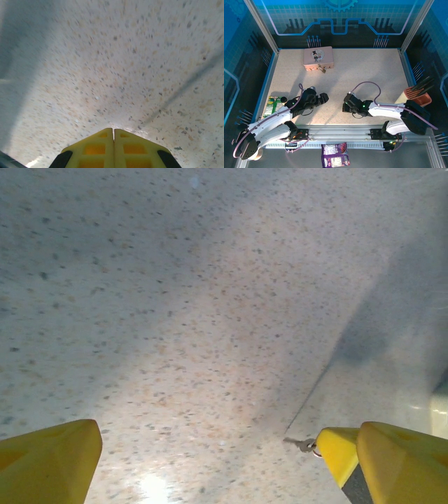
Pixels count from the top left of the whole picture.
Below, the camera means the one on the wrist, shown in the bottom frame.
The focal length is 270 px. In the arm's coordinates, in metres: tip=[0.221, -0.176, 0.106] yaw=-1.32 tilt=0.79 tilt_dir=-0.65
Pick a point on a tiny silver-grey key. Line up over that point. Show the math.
Tiny silver-grey key: pixel (302, 444)
Going straight down, the gripper lands at: (133, 388)
Error right in the image ≈ 0.165 m
Error up in the image ≈ -0.075 m
Image right, in the arm's axes = (cos(yaw), sin(yaw)) = (cos(-1.32), sin(-1.32)) = (0.248, -0.969)
Image up, in the arm's axes = (-sin(yaw), cos(yaw)) = (0.969, 0.248)
Move = error right × image right + error up × image up = 0.165 × (0.248, -0.969) + (-0.075) × (0.969, 0.248) = (-0.032, -0.178) m
Goal = tip + move = (0.221, -0.176) + (-0.032, -0.178) = (0.189, -0.354) m
Length of the move = √((-0.032)² + (-0.178)²) = 0.181 m
Lined up already (within 0.02 m)? 0.181 ≥ 0.02, so no
